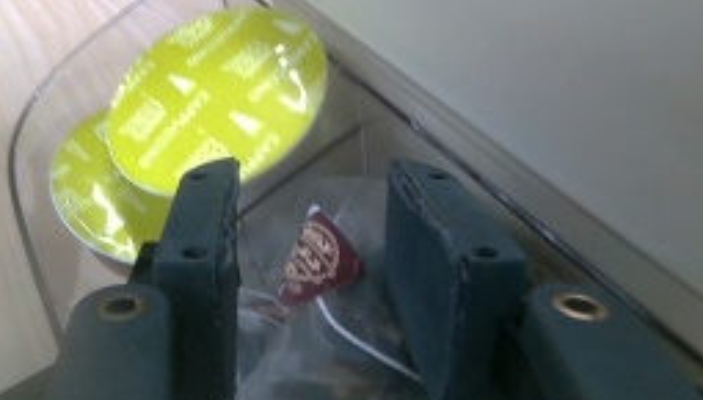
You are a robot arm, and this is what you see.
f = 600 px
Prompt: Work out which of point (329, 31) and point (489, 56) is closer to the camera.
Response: Point (489, 56)

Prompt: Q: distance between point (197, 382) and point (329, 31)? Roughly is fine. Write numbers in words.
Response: Eight centimetres

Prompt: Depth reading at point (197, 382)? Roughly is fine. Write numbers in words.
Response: Eight centimetres

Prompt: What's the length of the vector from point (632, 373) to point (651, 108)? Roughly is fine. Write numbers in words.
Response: Three centimetres

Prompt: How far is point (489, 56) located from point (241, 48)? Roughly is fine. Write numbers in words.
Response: Seven centimetres

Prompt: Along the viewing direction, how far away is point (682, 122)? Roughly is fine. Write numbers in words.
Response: Seven centimetres

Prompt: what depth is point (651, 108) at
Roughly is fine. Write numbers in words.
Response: Seven centimetres

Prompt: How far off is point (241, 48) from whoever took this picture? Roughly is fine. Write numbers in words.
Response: Fourteen centimetres

